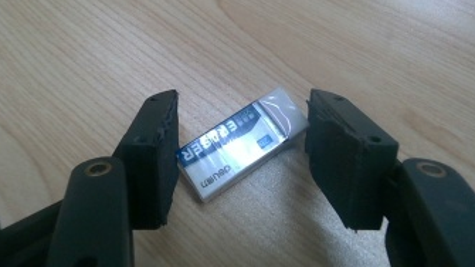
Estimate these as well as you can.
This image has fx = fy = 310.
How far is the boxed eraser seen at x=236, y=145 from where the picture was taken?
Its depth is about 8.9 cm.

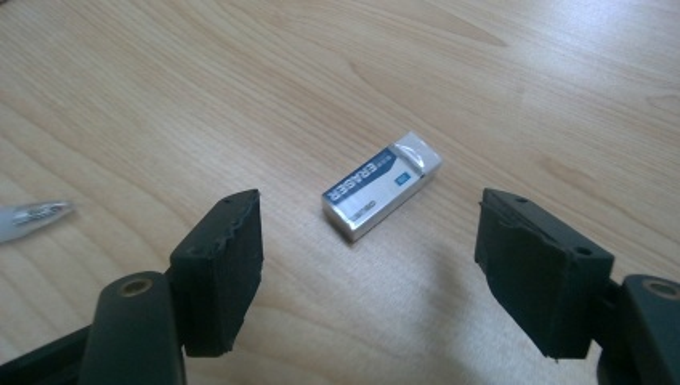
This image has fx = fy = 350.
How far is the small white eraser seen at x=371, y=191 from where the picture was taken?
Its depth is about 12.0 cm.

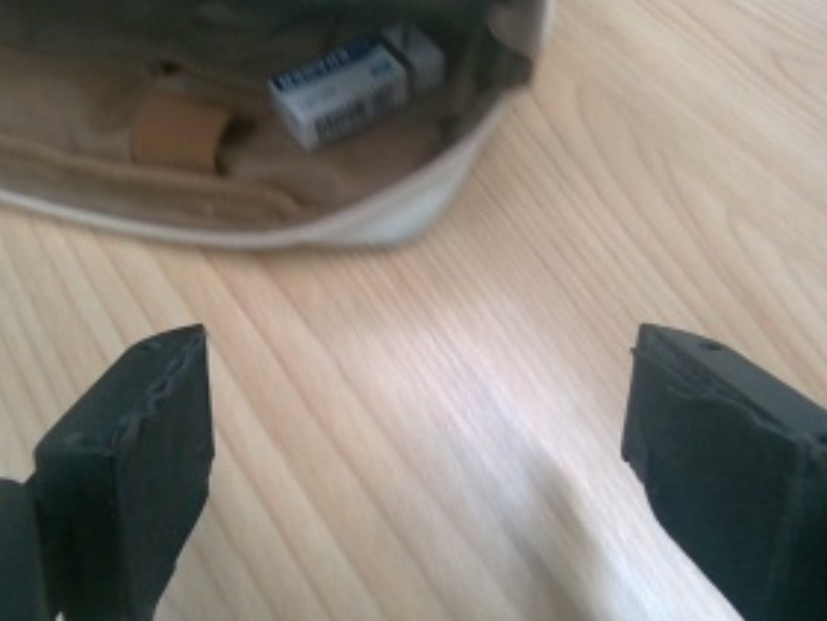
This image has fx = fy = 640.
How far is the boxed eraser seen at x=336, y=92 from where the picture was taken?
Its depth is about 15.9 cm.

